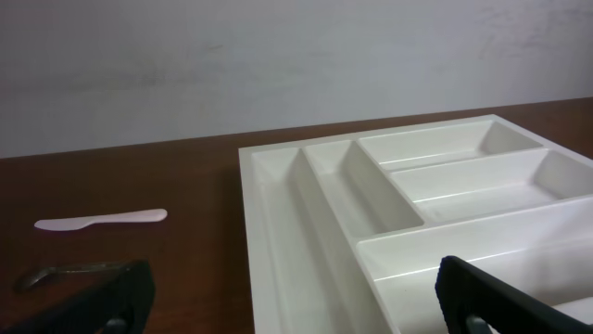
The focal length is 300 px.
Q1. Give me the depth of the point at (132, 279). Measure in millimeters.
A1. 84 mm

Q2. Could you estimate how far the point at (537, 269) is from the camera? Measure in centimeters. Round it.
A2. 29 cm

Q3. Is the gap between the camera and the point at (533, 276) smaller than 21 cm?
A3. No

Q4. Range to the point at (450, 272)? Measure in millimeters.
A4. 88 mm

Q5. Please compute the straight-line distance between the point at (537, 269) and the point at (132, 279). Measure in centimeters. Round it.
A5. 36 cm

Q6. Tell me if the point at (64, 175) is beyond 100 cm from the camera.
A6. No

